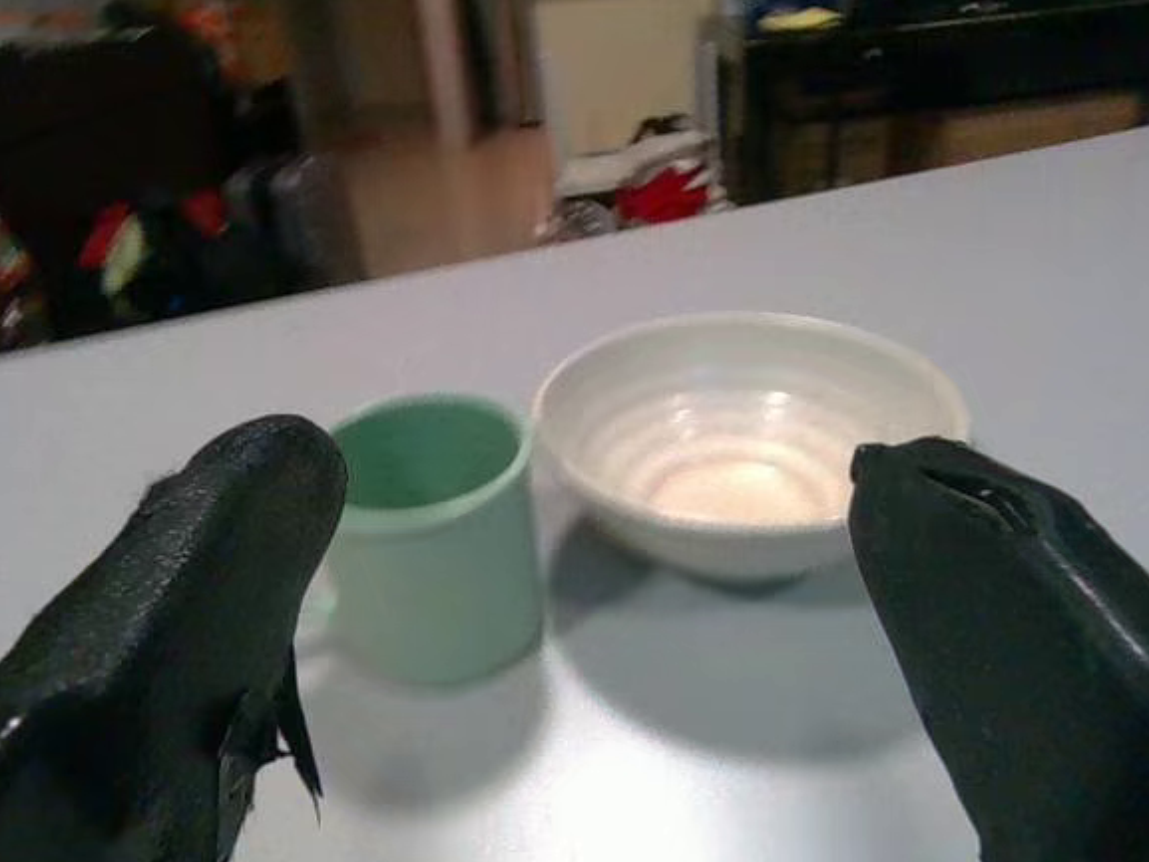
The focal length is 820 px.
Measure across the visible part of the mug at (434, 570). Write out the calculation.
Physical size ~ 10.8 cm
Edge pixels: (428, 395), (438, 687)
Apparent size = sqrt((438 - 428)**2 + (687 - 395)**2) = 292 px
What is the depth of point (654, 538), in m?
0.285
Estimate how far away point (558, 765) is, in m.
0.258
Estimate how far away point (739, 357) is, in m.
0.383
